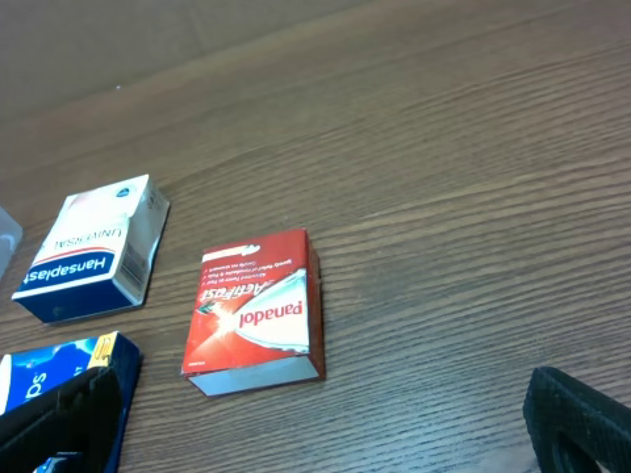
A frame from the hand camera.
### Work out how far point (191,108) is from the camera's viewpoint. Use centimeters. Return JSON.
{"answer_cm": 48.0}

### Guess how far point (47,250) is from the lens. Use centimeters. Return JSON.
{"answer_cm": 30.7}

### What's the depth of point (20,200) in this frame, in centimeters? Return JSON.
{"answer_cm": 44.1}

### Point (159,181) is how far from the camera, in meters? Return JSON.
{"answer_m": 0.397}

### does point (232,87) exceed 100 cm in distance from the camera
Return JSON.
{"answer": false}

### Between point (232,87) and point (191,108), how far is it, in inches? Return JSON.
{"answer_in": 2.0}

